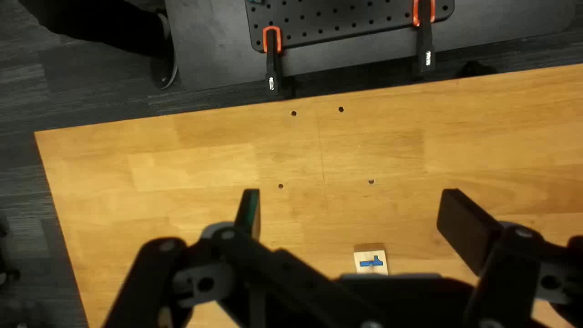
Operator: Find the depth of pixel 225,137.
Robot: Around 61.7 centimetres
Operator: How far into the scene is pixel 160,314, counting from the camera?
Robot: Around 8.0 centimetres
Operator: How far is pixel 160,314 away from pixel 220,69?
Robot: Around 57.6 centimetres
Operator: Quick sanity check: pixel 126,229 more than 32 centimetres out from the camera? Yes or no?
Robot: Yes
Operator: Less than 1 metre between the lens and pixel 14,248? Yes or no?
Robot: No
